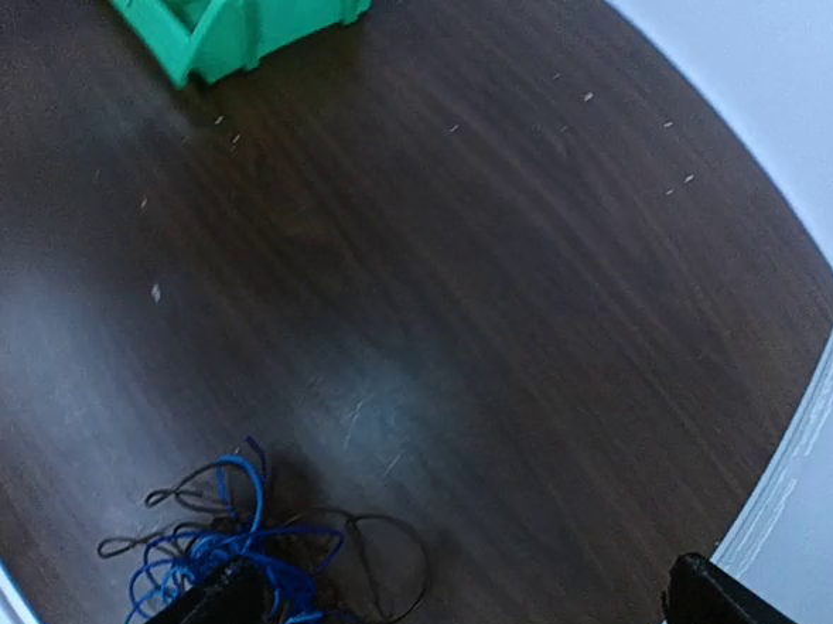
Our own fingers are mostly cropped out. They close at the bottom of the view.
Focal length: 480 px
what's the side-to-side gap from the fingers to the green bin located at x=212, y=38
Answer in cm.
left: 15.6cm

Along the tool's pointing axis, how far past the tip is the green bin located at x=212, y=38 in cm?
22.4cm

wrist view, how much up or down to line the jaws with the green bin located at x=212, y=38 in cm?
up: 16.4cm

